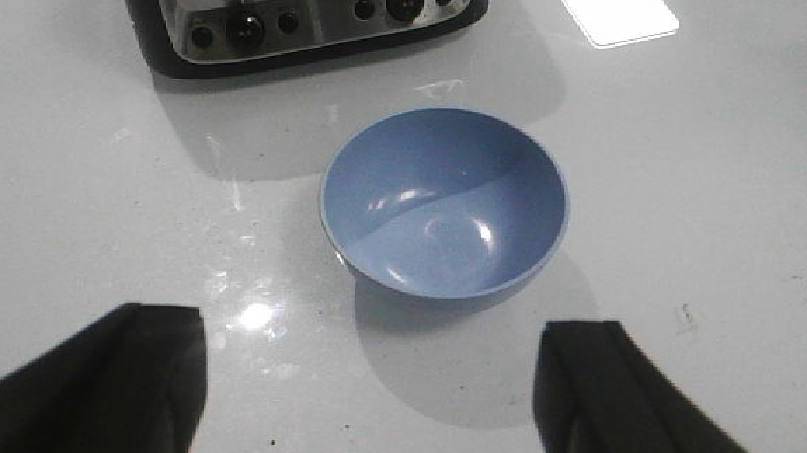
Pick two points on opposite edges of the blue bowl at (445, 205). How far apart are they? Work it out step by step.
Actual size ≈ 13.3 cm
Opposite edges: (320, 204), (567, 204)
Size in the image = 567 - 320 = 247 px
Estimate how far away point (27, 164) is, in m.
0.474
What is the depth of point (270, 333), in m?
0.387
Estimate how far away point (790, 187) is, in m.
0.436
